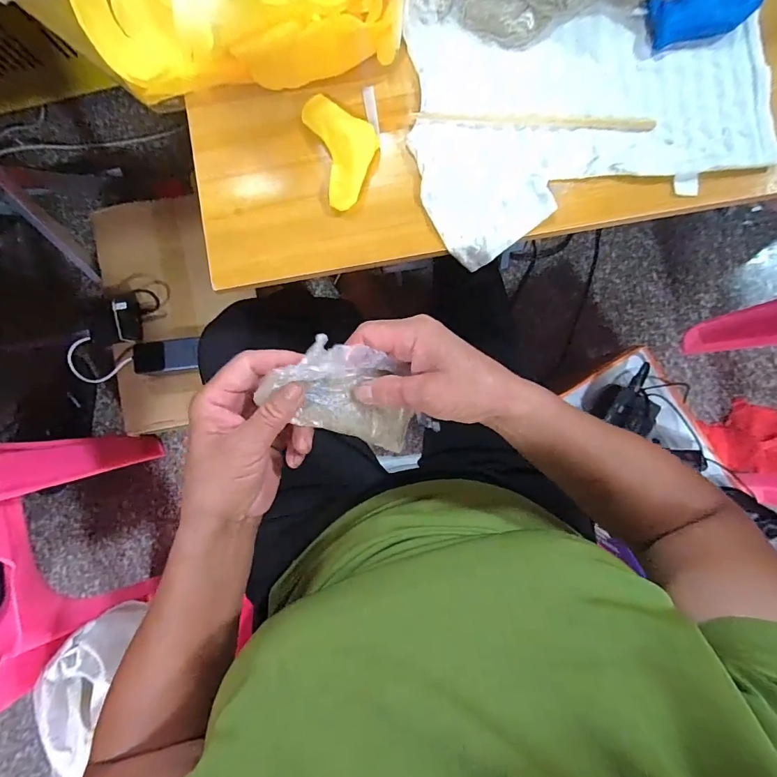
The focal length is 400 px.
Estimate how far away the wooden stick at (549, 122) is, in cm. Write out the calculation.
Edges: (413, 117), (655, 126)
Real size ≈ 22.8 cm
Size in pixels = √((655 − 413)² + (126 − 117)²) = 242 px
Depth = focal length × real size ÷ size in pixels = 400 × 22.8 ÷ 242 = 37.7 cm
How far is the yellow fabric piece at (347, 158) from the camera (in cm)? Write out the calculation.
Edges: (314, 95), (351, 208)
Real size ≈ 11.2 cm
Size in pixels = √((351 − 314)² + (208 − 95)²) = 119 px
Depth = focal length × real size ÷ size in pixels = 400 × 11.2 ÷ 119 = 37.6 cm
